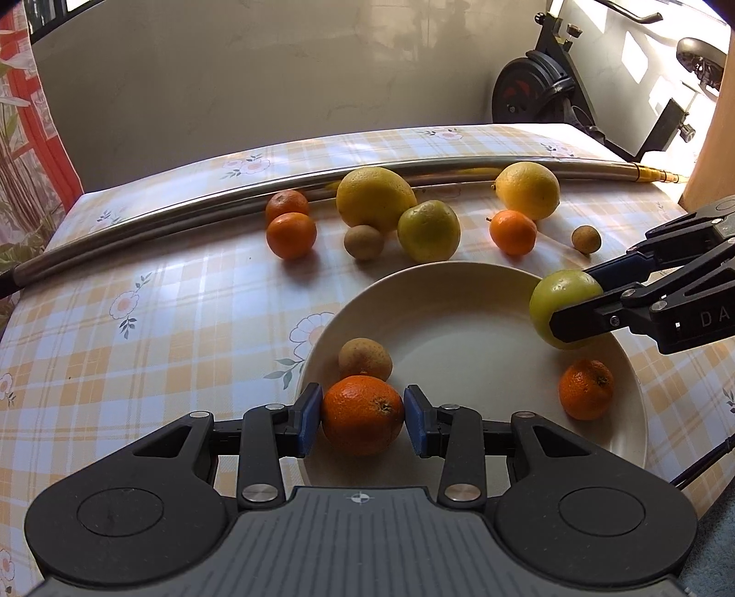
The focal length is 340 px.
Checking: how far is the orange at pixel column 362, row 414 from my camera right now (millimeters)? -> 133 millimeters.
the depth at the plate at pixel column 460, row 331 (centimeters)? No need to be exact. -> 21 centimeters.
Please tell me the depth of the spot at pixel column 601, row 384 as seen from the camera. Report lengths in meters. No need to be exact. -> 0.15 meters.
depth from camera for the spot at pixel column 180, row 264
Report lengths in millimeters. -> 271 millimeters.
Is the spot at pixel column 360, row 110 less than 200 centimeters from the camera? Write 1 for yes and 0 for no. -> 1
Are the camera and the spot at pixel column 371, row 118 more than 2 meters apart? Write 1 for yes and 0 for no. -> 0
